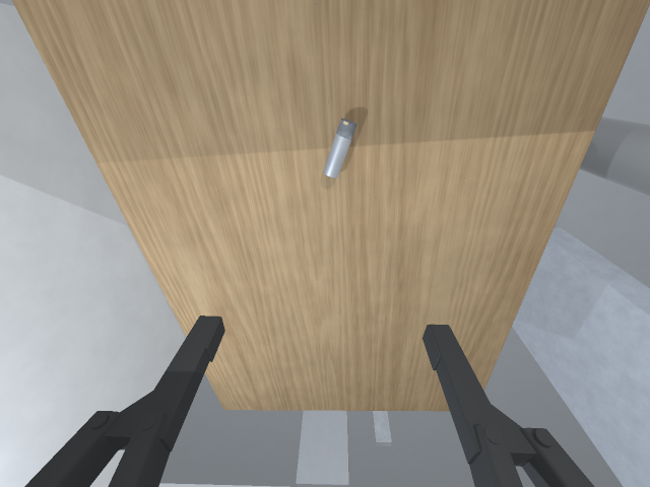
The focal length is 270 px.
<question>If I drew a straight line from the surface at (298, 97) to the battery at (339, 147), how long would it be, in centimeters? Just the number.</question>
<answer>7.7</answer>
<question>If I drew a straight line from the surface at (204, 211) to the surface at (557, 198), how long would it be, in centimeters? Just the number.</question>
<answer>51.3</answer>
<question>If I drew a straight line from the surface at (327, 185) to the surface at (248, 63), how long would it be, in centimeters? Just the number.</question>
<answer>17.1</answer>
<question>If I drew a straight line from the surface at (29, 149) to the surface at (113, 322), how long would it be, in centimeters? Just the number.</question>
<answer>35.9</answer>
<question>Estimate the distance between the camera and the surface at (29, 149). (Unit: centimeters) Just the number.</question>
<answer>44.5</answer>
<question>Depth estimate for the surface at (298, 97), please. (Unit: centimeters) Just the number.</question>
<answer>32.6</answer>
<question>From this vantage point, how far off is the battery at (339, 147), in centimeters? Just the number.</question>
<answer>33.5</answer>
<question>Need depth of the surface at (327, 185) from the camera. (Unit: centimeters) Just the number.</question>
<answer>38.3</answer>
